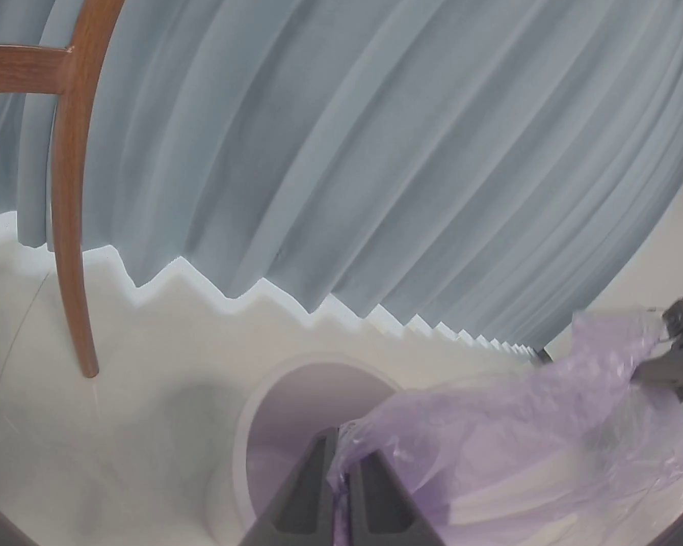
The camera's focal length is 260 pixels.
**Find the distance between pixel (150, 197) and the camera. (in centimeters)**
About 33.3 centimeters

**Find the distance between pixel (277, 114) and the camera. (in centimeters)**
About 39.4 centimeters

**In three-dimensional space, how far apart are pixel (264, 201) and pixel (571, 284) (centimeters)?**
About 170.2 centimeters

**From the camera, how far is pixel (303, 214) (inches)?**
About 22.7 inches

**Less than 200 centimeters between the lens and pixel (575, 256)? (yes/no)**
Yes

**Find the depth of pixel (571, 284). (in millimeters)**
About 1261 millimeters

